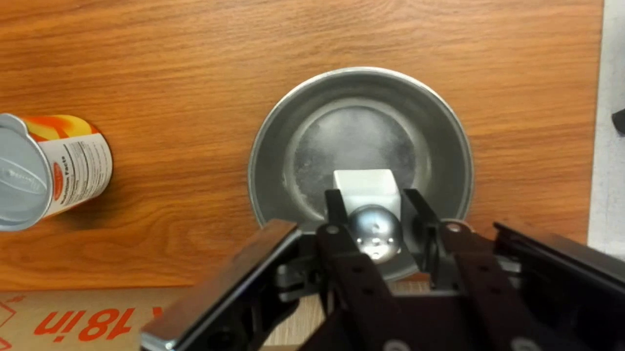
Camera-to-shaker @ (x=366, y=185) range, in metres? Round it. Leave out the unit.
0.18

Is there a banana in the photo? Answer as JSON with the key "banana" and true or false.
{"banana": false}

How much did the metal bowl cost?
Can't tell from the photo.

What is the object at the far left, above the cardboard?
It is a can with a colourful label.

